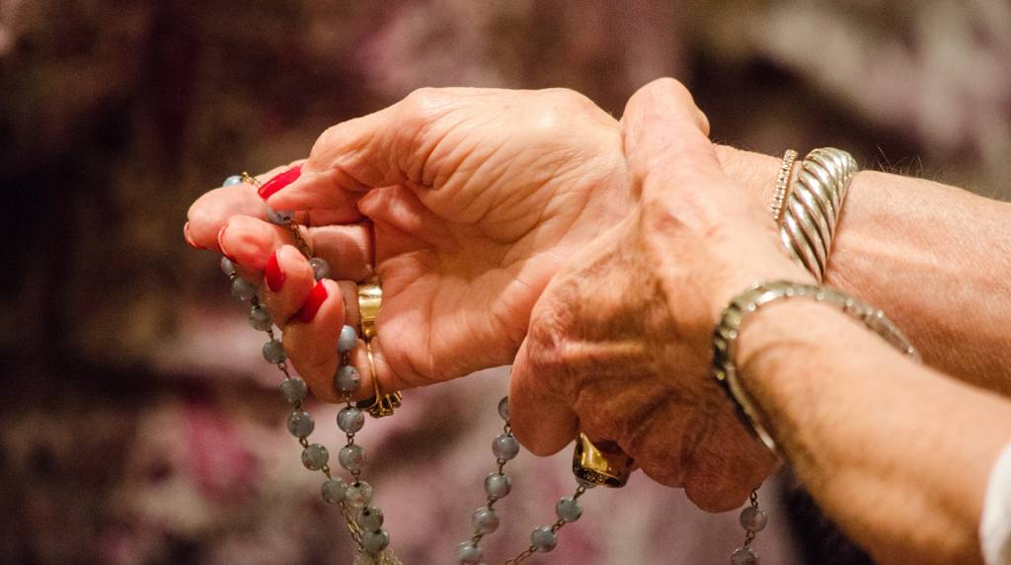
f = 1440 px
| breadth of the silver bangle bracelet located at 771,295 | 5.4 cm |
